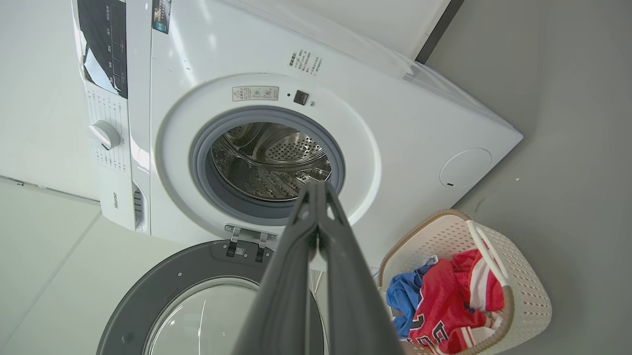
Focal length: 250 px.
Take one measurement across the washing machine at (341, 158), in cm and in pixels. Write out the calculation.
Physical size ≈ 91.9 cm
Edge pixels: (98, 178), (515, 145)
Size in the image = √((515 - 98)² + (178 - 145)²) = 418 px
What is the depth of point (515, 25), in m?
0.614
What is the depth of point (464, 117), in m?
0.458
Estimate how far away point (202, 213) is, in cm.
63.1
